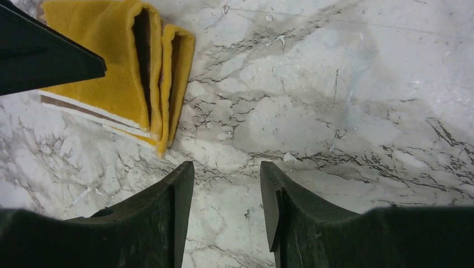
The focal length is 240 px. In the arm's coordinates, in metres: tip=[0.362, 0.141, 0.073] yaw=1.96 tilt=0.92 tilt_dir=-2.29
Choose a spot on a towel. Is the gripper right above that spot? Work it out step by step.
Towel: pixel (145, 47)
Going straight down, the gripper lands at: (265, 152)
Error right in the image ≈ -0.101 m
Error up in the image ≈ 0.091 m
Image right, in the arm's axes = (cos(yaw), sin(yaw)) = (cos(1.96), sin(1.96)) = (-0.379, 0.925)
Image up, in the arm's axes = (-sin(yaw), cos(yaw)) = (-0.925, -0.379)
Move = error right × image right + error up × image up = -0.101 × (-0.379, 0.925) + 0.091 × (-0.925, -0.379) = (-0.046, -0.128) m
Target = tip + move = (0.362, 0.141) + (-0.046, -0.128) = (0.316, 0.013) m
Distance to move = √((-0.046)² + (-0.128)²) = 0.136 m
Lined up (within 0.02 m)? 0.136 ≥ 0.02, so no
